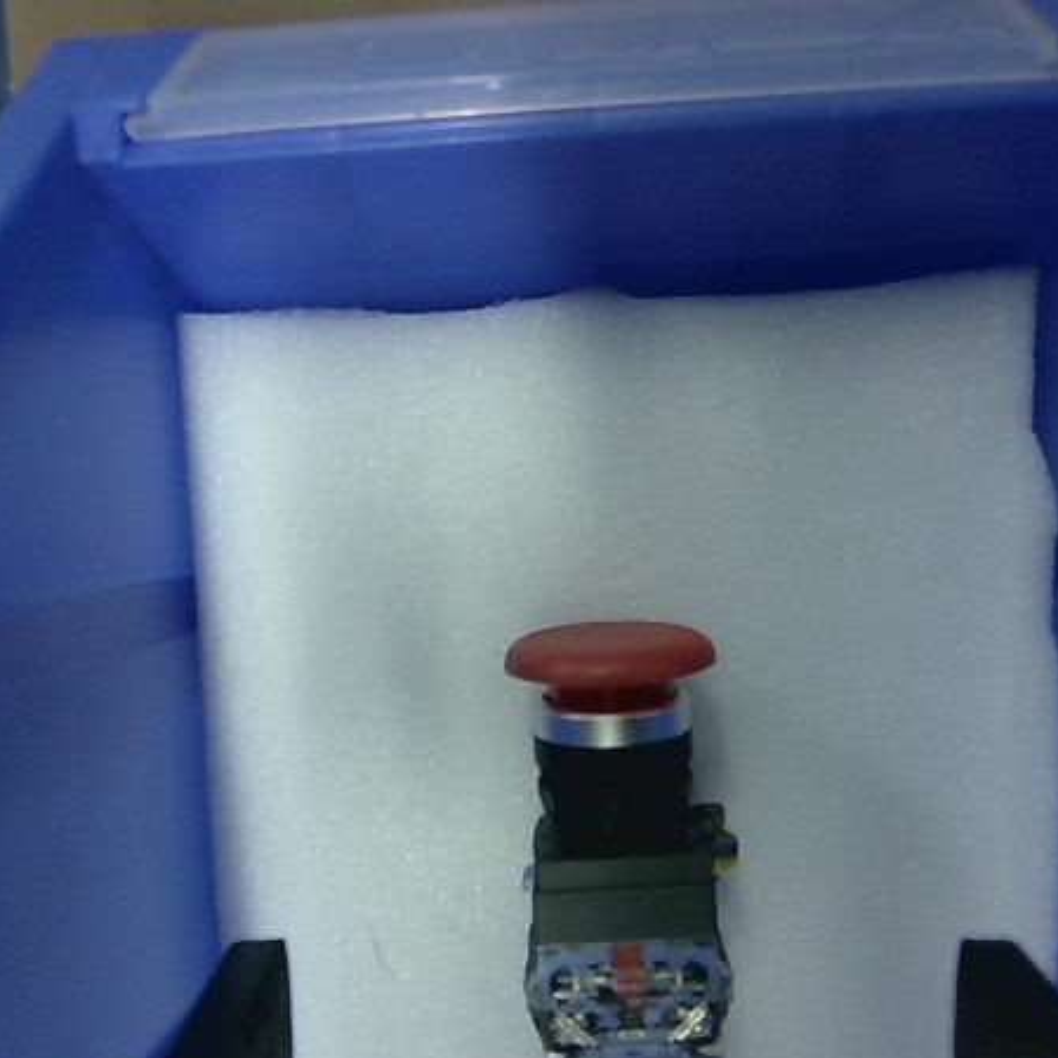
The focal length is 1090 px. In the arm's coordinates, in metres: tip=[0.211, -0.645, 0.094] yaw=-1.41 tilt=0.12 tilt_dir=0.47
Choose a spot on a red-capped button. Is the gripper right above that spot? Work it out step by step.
Red-capped button: pixel (602, 665)
Where the gripper would land: (627, 897)
Gap right in the picture: about -0.003 m
Gap up in the picture: about 0.041 m
Picture right, in the arm's axes = (cos(yaw), sin(yaw)) = (cos(-1.41), sin(-1.41)) = (0.160, -0.987)
Picture up, in the arm's axes = (-sin(yaw), cos(yaw)) = (0.987, 0.160)
Move = gap right * picture right + gap up * picture up = -0.003 * (0.160, -0.987) + 0.041 * (0.987, 0.160) = (0.040, 0.010) m
Goal = tip + move = (0.211, -0.645) + (0.040, 0.010) = (0.251, -0.635) m
Length of the move = sqrt(0.040^2 + 0.010^2) = 0.041 m
Lined up (within 0.02 m)? 0.041 >= 0.02, so no
